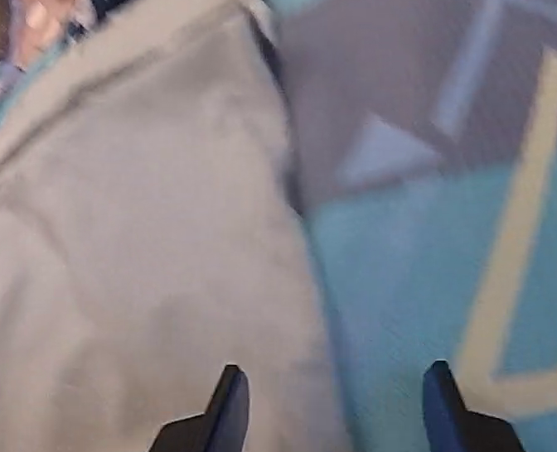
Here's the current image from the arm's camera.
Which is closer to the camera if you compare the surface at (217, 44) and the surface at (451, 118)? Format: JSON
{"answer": "surface at (451, 118)"}
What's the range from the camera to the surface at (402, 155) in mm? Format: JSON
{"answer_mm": 173}
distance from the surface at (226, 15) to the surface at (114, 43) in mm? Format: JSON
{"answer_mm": 185}
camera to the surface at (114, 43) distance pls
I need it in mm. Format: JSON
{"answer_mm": 426}
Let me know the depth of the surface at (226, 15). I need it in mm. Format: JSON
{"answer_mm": 288}
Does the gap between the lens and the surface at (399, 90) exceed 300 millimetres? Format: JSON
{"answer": false}
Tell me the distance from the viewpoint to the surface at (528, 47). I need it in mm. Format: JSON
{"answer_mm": 172}
